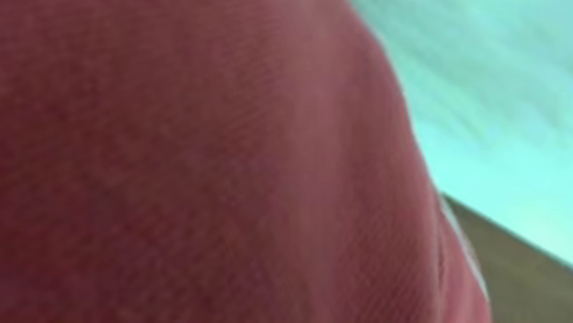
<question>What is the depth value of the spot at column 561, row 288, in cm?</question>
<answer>43.6cm</answer>
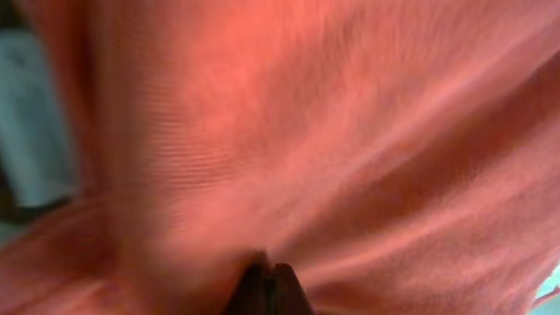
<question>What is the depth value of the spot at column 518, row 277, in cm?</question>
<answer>13.6cm</answer>
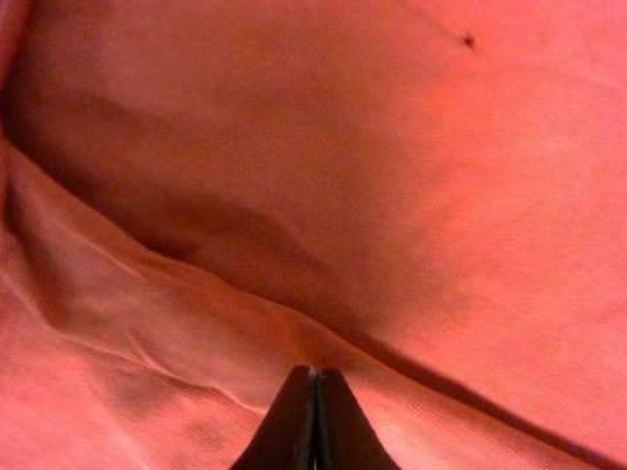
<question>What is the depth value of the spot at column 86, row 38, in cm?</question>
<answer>11.5cm</answer>
